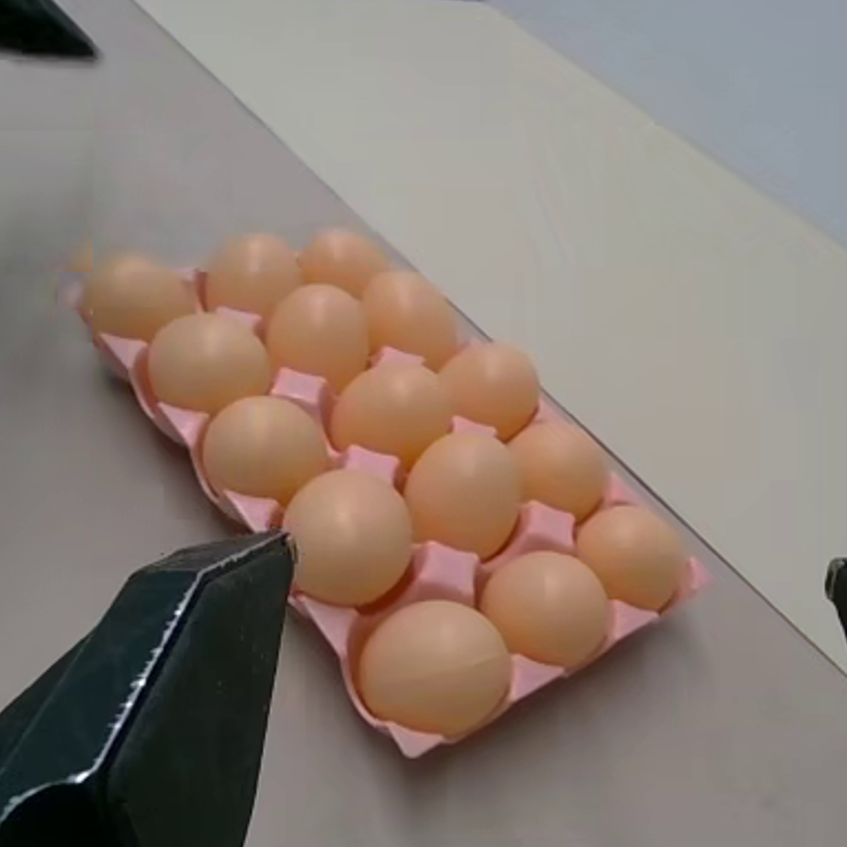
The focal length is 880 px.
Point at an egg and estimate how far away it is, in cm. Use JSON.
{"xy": [436, 668], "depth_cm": 23.8}
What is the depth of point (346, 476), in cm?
26.8
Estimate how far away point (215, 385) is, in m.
0.301
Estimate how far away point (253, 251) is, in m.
0.354
